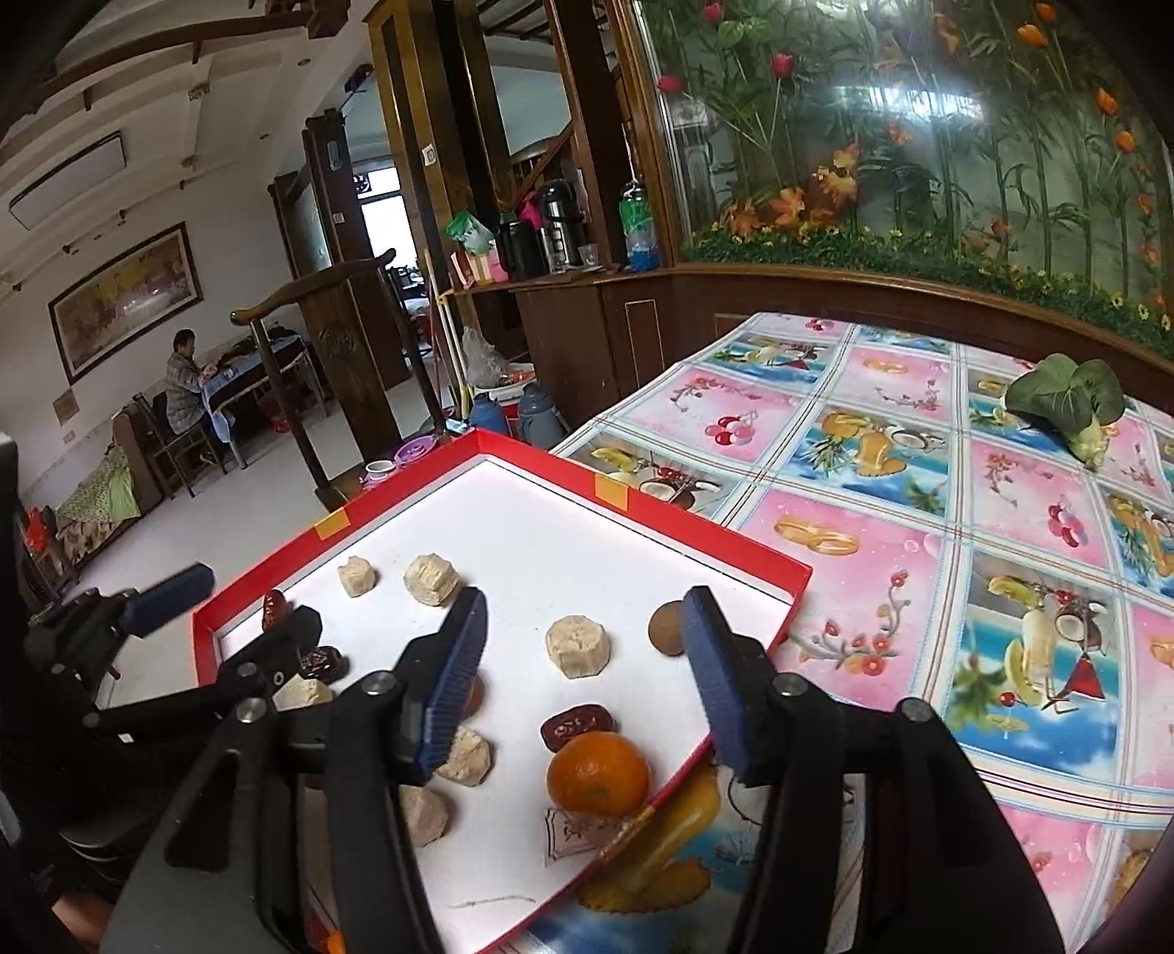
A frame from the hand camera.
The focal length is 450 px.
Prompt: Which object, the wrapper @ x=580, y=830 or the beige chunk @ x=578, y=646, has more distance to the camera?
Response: The beige chunk.

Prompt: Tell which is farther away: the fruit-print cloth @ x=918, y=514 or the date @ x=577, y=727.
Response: The fruit-print cloth.

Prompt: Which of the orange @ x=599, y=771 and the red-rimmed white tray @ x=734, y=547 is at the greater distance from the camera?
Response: The red-rimmed white tray.

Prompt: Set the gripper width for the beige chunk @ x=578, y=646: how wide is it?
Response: 28 millimeters.

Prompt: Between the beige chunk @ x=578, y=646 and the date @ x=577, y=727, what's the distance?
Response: 38 millimeters.

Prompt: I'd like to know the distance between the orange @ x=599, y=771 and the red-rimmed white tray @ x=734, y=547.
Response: 127 millimeters.

